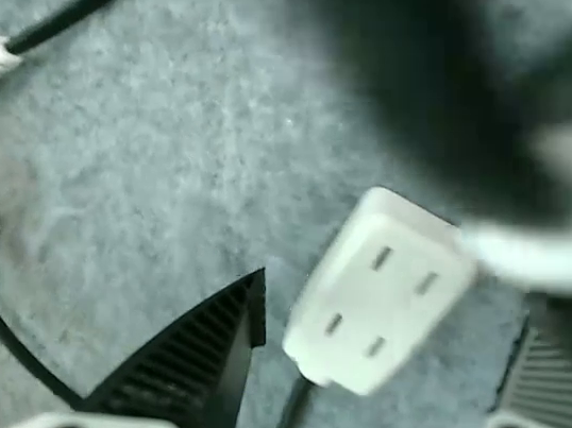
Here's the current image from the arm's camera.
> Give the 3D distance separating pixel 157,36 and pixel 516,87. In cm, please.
Approx. 8.5 cm
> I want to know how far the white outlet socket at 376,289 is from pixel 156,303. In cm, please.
Approx. 7.1 cm
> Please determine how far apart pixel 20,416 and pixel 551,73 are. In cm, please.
Approx. 20.0 cm
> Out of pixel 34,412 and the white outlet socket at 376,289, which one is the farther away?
Pixel 34,412
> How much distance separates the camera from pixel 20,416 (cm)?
Approx. 17.7 cm
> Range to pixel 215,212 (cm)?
Approx. 13.2 cm
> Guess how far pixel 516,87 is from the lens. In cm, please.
Approx. 10.6 cm
